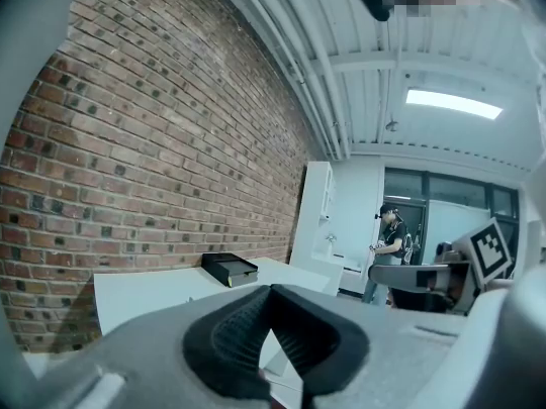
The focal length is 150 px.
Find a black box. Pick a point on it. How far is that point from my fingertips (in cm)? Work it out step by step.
Where the fingertips would meet: pixel (281, 283), depth ≈ 11.0 cm
Black box: pixel (230, 270), depth ≈ 67.6 cm
Forward = object depth - fingertip depth = 67.6 - 11.0 = 56.6 cm
Right of the fingertips ≈ -20.0 cm
Down from the fingertips ≈ 21.5 cm
Total distance = √(forward² + right² + down²) = √(56.6² + (-20.0)² + 21.5²) = 63.8 cm
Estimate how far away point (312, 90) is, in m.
1.339
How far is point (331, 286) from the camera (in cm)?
156.6
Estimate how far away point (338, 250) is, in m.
2.623
